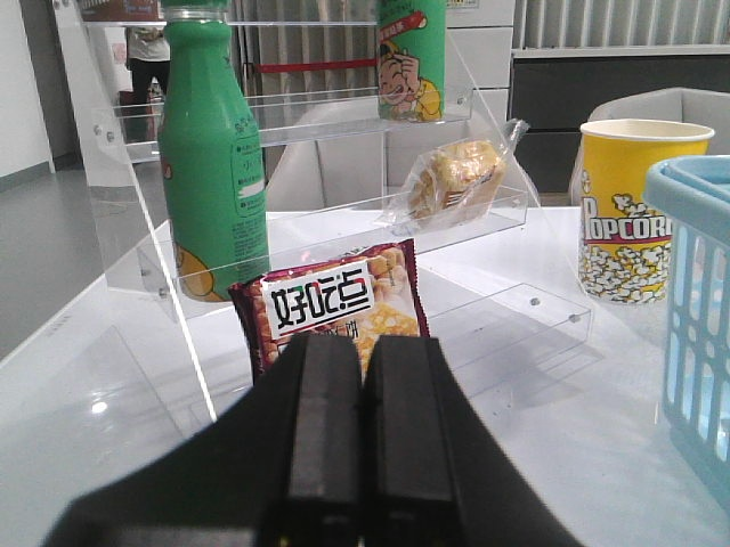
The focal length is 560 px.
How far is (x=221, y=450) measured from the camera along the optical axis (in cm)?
7.4

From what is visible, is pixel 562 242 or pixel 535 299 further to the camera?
pixel 562 242

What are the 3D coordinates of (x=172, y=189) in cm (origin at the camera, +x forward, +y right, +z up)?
(36.7, -12.6, 3.8)

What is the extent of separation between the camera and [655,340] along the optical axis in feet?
1.72

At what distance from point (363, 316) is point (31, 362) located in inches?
13.04

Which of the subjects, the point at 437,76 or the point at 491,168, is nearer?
the point at 491,168

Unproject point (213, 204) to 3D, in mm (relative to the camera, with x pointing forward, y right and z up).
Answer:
(364, -99, 28)

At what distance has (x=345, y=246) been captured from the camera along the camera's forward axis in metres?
0.42

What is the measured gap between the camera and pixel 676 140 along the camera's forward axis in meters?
0.52

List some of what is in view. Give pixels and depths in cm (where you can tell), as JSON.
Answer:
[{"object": "clear acrylic rack", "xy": [342, 218]}, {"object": "yellow popcorn cup", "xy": [632, 211], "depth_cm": 54.9}, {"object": "green bottle", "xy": [210, 160], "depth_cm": 35.3}, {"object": "maroon-edged cracker packet", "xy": [335, 307], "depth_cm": 37.6}]

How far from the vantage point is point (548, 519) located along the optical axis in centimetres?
6.8

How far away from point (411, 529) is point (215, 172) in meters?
0.32

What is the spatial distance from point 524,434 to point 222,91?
0.31 metres

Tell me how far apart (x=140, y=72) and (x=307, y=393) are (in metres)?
0.45

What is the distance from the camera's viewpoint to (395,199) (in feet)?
1.84

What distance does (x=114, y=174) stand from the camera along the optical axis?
40.9 centimetres

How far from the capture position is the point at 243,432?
3.10 inches

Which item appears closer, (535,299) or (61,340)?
(61,340)
